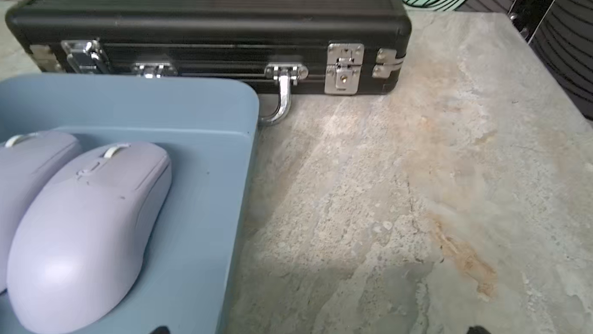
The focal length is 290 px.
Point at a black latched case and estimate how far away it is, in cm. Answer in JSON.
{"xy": [250, 7], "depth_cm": 22.8}
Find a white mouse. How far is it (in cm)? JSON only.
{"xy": [75, 257], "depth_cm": 14.5}
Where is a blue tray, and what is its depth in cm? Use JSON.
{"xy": [195, 116], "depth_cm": 22.1}
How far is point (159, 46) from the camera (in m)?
0.216
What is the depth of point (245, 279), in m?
0.168
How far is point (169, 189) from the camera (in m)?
0.199
